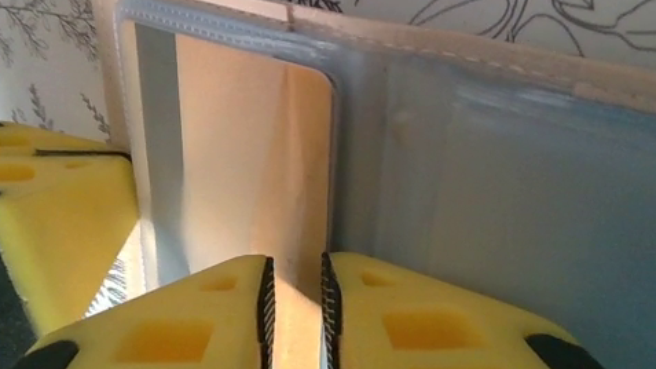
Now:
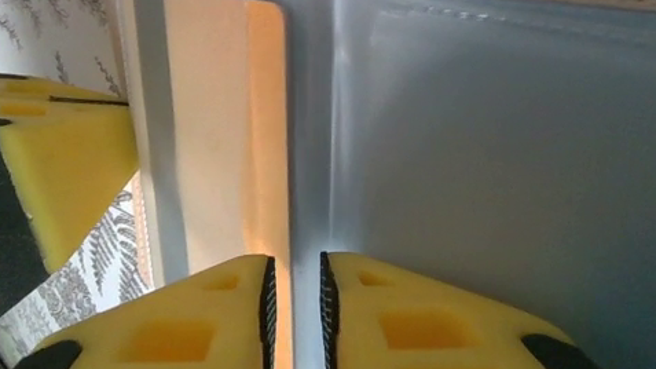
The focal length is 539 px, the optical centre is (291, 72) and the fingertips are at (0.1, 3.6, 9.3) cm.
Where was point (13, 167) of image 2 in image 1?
[4, 245]
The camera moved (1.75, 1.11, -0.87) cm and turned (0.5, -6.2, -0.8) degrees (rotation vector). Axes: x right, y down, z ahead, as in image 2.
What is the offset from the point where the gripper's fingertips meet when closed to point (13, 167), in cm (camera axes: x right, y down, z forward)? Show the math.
Same point in image 1: (4, 245)
Lens distortion: small
With the camera's turn undone = (4, 245) rotated by (-0.5, 6.2, 0.8) degrees = (72, 238)
Shift in y = 238 − 167 = 71 px
Pixels from centre = 238 − 72 = 166 px
Depth = (focal length × move down − pixels from centre × move ahead) ÷ shift = (539 × 1.11 − 166 × (-0.87)) ÷ 71 = (598.29 − (-144.42)) ÷ 71 = 742.71 ÷ 71 = 10.5 cm
Right of the camera = (x − centre x) × depth ÷ focal length = (13 − 291) × 10.5 ÷ 539 = -5.4 cm
Down from the camera = (y − centre y) × depth ÷ focal length = (167 − 72) × 10.5 ÷ 539 = 1.9 cm
Offset = (right, down, depth) − fingertips = (-5.4, 1.9, 10.5) − (0.1, 3.6, 9.3) = (-5.5, -1.7, 1.2) cm
Would the fingertips close on that exact spot? no
